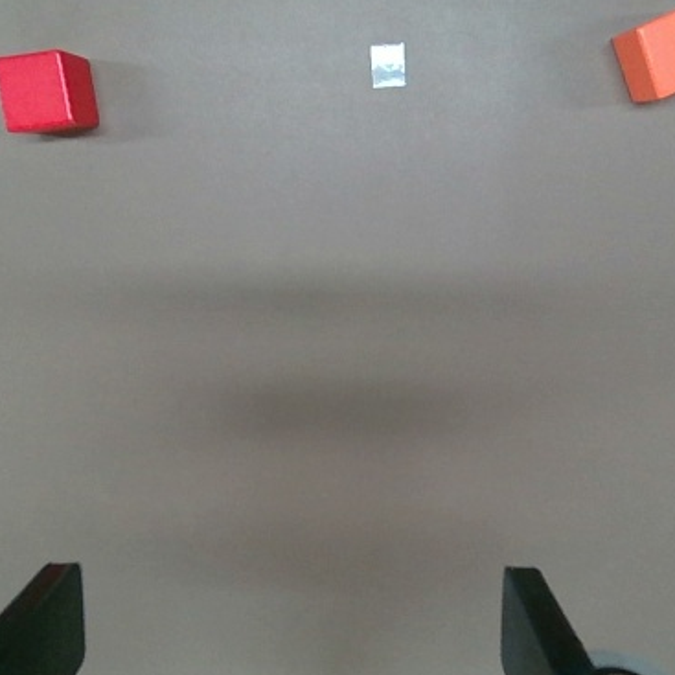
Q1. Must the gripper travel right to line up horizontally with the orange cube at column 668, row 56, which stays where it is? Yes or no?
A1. yes

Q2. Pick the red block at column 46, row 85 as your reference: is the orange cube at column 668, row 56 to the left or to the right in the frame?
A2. right

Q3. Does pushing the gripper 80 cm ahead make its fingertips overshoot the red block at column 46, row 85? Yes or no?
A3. yes

